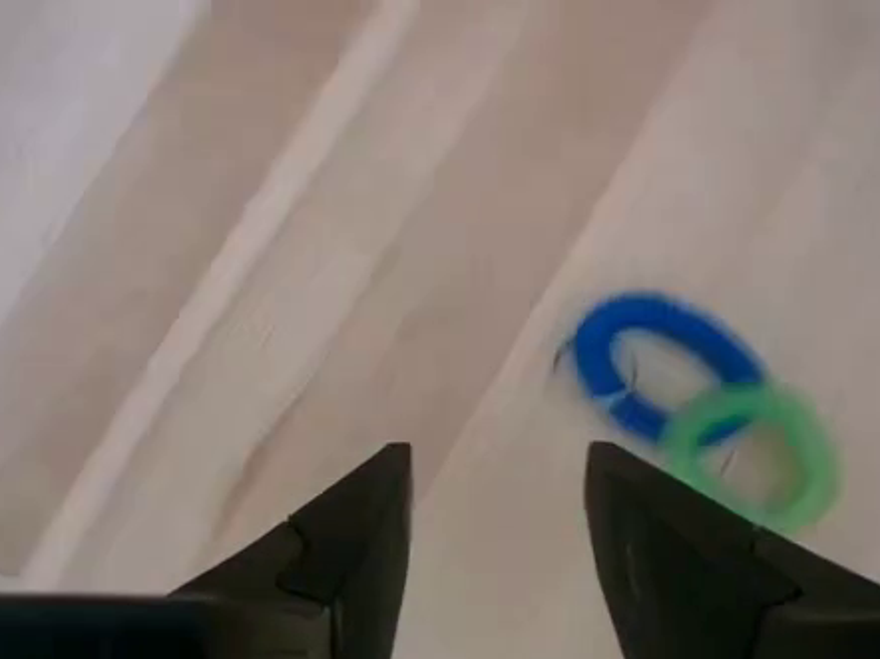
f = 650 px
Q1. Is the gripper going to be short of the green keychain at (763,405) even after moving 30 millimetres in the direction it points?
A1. yes

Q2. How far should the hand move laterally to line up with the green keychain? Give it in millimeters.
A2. right by 81 millimetres

